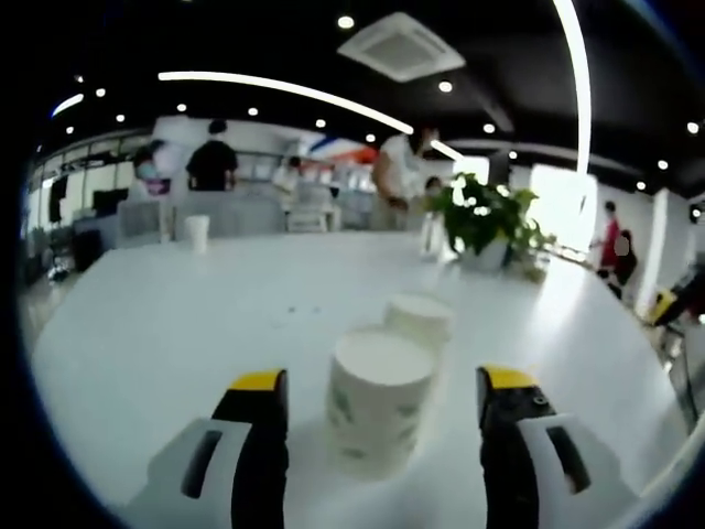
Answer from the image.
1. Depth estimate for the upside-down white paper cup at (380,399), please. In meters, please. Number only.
0.083
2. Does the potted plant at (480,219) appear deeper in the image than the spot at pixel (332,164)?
No
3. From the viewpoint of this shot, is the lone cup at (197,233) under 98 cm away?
Yes
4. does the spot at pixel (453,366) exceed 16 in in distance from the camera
No
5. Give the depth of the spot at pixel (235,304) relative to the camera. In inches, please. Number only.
11.3
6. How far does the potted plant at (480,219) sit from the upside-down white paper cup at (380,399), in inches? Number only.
24.5
